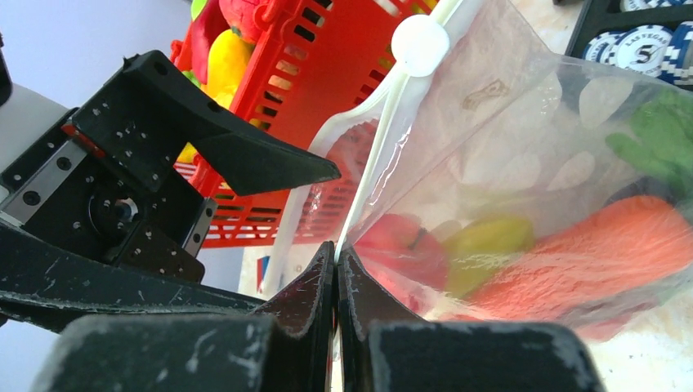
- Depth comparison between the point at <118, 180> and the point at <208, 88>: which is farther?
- the point at <208, 88>
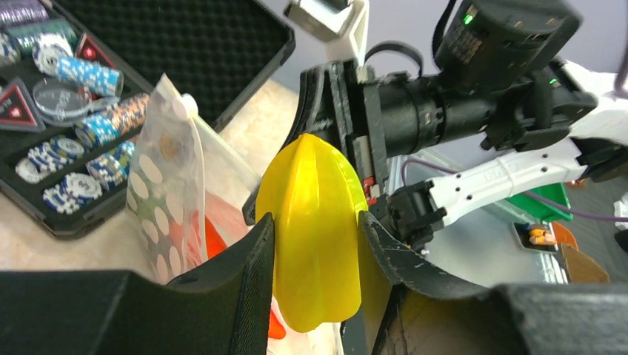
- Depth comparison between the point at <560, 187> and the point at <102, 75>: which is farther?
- the point at <560, 187>
